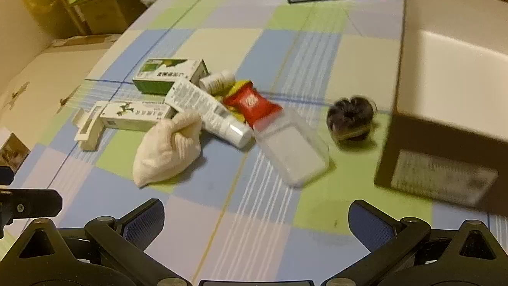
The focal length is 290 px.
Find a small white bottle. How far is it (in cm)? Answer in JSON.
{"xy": [215, 84], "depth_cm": 40.1}
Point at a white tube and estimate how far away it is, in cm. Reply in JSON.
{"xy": [185, 96], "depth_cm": 39.0}
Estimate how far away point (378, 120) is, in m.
0.350
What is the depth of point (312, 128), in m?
0.362
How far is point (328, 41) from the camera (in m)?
0.468
